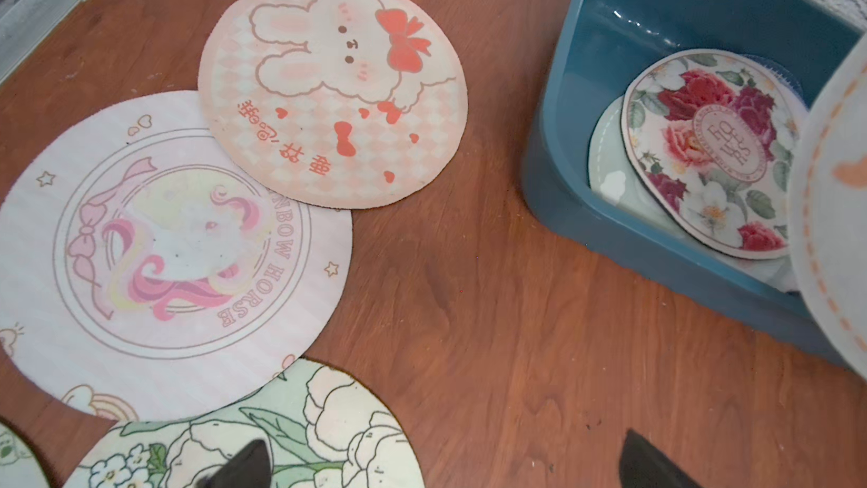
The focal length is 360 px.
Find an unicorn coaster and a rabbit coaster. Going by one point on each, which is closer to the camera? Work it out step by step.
Unicorn coaster: pixel (163, 250), depth ~ 19.4 cm
Rabbit coaster: pixel (333, 89), depth ~ 24.2 cm
Comparison: 19.4 < 24.2
Answer: unicorn coaster
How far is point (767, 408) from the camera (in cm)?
25.3
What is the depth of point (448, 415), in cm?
20.5
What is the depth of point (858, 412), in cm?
27.0
